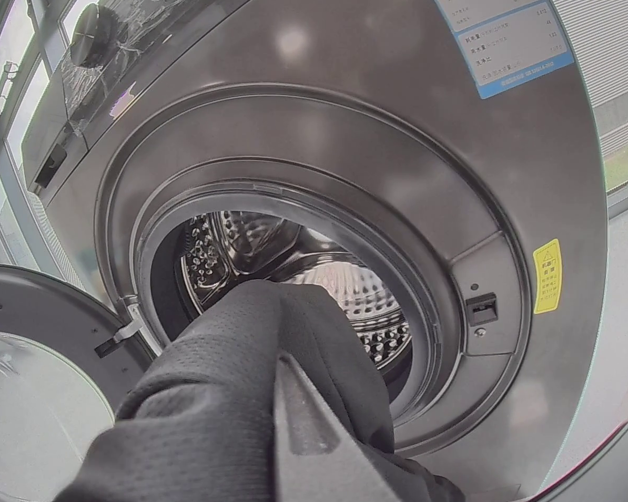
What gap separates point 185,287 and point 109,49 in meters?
0.315

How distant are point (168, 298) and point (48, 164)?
9.43 inches

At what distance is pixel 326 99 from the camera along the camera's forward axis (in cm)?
14.7

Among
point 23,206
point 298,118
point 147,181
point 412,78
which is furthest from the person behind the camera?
point 23,206

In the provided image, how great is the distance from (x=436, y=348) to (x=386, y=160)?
0.500 ft

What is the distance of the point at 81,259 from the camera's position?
305 millimetres

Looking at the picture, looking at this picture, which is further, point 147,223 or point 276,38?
point 147,223

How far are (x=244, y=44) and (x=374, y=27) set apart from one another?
8.0cm

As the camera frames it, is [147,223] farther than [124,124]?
Yes

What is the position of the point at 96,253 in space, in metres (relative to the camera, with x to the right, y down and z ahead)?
(-0.279, 0.013, 0.285)

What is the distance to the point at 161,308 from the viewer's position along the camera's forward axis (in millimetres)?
307

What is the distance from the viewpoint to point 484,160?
0.468 ft

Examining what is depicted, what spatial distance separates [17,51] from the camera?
2.672ft

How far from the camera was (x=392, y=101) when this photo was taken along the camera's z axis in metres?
0.139

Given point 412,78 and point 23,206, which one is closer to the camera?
point 412,78

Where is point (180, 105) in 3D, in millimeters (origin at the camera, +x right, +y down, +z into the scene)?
(-95, -107, 166)

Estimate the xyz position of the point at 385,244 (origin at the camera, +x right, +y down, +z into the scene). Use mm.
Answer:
(48, -4, 186)

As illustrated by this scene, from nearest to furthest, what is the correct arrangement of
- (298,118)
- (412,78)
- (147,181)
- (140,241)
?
(412,78), (298,118), (147,181), (140,241)

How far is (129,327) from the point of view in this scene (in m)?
0.312

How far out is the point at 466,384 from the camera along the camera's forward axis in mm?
227

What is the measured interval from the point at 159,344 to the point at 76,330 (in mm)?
114

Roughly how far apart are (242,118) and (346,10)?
95mm

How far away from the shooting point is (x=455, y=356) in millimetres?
217
